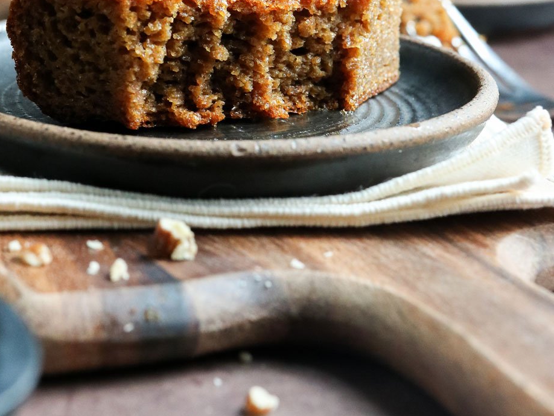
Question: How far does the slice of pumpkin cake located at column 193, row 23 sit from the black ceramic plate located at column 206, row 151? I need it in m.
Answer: Somewhere around 0.048 metres.

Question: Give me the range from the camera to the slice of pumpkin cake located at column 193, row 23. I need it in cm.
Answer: 40.9 centimetres from the camera.

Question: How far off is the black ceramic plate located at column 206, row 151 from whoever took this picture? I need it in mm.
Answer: The depth is 371 millimetres.

